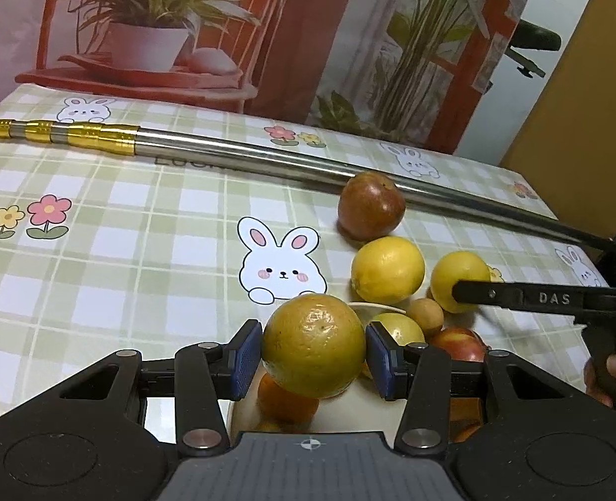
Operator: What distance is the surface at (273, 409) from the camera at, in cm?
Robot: approximately 18.7 cm
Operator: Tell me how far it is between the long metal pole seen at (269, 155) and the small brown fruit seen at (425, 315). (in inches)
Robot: approximately 8.7 in
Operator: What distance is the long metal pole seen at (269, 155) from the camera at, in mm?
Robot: approximately 365 mm
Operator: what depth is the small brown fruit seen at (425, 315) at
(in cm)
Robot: approximately 24.4 cm
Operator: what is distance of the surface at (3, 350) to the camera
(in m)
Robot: approximately 0.168 m
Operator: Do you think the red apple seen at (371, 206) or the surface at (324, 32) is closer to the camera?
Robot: the red apple seen at (371, 206)
